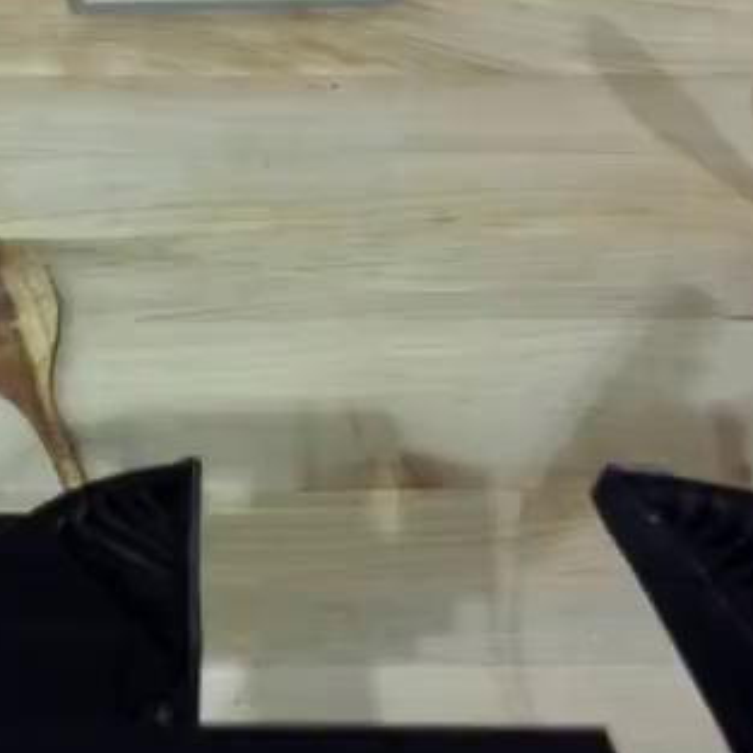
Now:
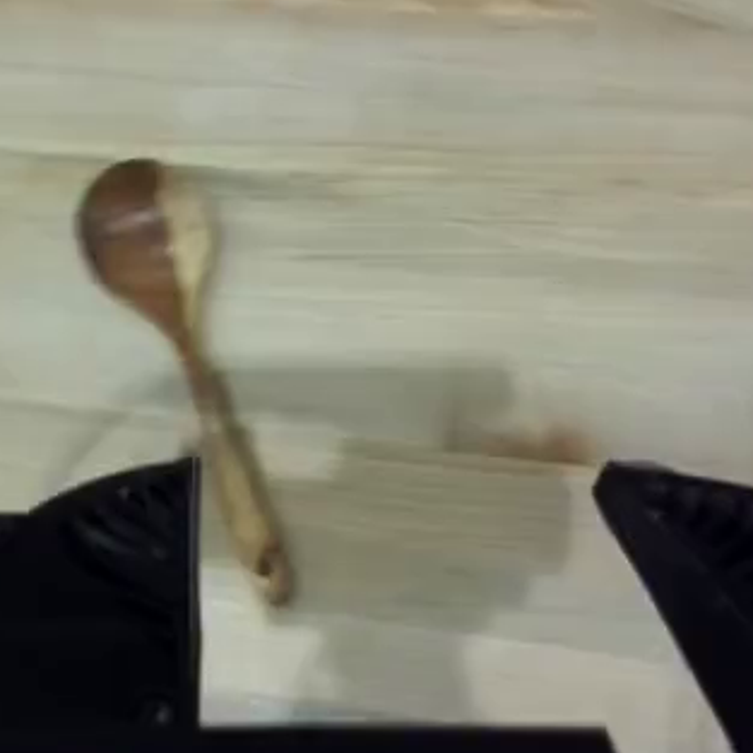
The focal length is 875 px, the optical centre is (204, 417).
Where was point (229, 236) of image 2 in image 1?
[73, 305]
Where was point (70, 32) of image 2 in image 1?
out of view
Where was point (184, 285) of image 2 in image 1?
[35, 357]
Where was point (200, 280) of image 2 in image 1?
[51, 350]
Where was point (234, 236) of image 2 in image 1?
[78, 304]
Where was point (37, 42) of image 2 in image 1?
out of view
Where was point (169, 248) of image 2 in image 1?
[16, 322]
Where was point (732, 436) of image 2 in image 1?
[568, 447]
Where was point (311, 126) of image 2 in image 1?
[143, 192]
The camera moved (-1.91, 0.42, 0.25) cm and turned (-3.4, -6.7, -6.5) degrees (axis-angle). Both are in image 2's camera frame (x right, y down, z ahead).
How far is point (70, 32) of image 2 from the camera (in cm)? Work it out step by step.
In image 1: out of view, so can't triangulate
Estimated depth ≈ 48.3 cm
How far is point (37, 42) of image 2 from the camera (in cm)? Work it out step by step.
In image 1: out of view, so can't triangulate
Estimated depth ≈ 48.5 cm
